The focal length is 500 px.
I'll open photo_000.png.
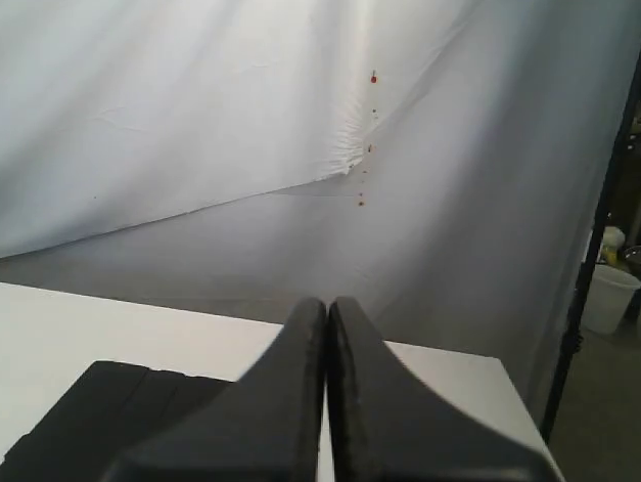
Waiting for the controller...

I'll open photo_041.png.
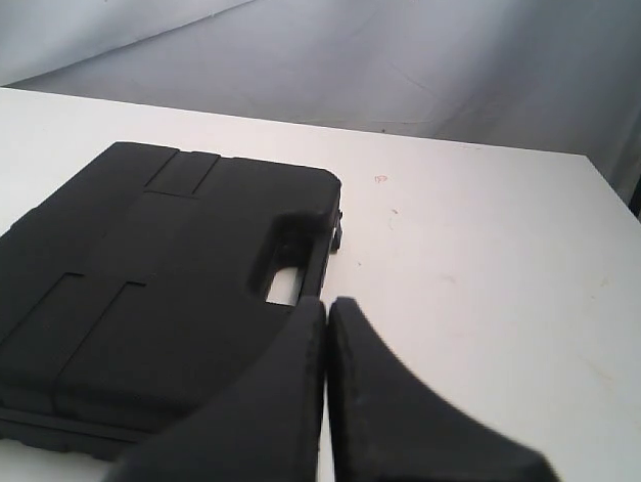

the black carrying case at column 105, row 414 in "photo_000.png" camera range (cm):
50
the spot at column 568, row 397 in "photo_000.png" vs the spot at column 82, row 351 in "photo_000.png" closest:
spot at column 82, row 351 in "photo_000.png"
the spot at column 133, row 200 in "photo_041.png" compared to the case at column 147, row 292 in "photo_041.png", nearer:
case at column 147, row 292 in "photo_041.png"
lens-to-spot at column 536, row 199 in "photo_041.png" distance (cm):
57
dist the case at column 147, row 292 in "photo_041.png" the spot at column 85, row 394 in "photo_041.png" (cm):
7
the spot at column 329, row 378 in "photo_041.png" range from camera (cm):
11
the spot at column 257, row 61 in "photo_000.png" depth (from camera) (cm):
93
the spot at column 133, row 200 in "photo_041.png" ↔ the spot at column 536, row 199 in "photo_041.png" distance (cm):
43
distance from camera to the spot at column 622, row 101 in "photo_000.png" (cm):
94
